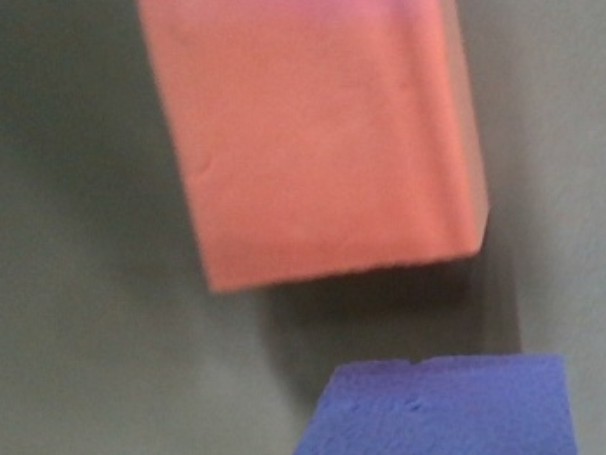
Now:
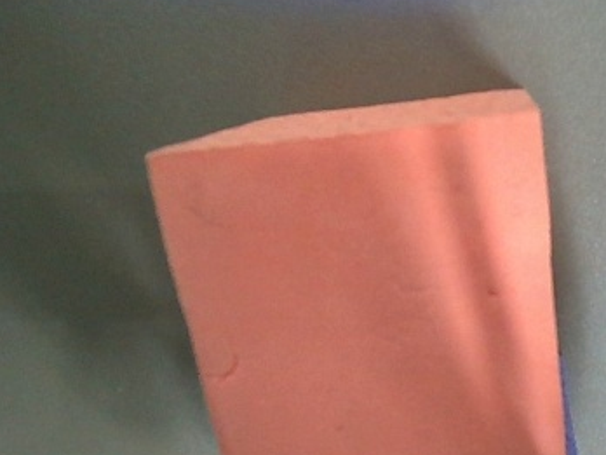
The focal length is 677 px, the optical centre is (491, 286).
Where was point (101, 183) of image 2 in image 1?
[113, 50]
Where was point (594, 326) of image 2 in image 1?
[526, 175]
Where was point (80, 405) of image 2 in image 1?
[87, 252]
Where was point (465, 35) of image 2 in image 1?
out of view
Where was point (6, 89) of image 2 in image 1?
out of view
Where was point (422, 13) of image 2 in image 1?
out of view
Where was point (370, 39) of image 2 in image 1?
out of view
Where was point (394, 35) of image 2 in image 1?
out of view
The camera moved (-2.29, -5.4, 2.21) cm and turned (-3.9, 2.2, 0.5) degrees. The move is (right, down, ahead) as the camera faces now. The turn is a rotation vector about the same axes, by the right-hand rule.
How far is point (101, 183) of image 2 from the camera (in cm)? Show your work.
In image 1: (113, 50)
Lens distortion: small
Without the rotation = (113, 50) rotated by (3.9, -2.2, -0.5) degrees = (65, -6)
Parallax in y = -6 - 183 = -189 px
Pixels from centre = -6 - 286 = -292 px
Depth = (focal length × move down - pixels from centre × move ahead) / parallax = (677 × (-5.4) - (-292) × 2.21) / (-189) = (-3655.8 - (-645.32)) / (-189) = -3010.48 / (-189) = 15.9 cm
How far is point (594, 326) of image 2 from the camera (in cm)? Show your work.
In image 1: (526, 175)
Lens distortion: small
Without the rotation = (526, 175) rotated by (3.9, -2.2, -0.5) degrees = (499, 127)
Parallax in y = 127 - 326 = -199 px
Pixels from centre = 127 - 286 = -159 px
Depth = (focal length × move down - pixels from centre × move ahead) / parallax = (677 × (-5.4) - (-159) × 2.21) / (-199) = (-3655.8 - (-351.39)) / (-199) = -3304.41 / (-199) = 16.6 cm
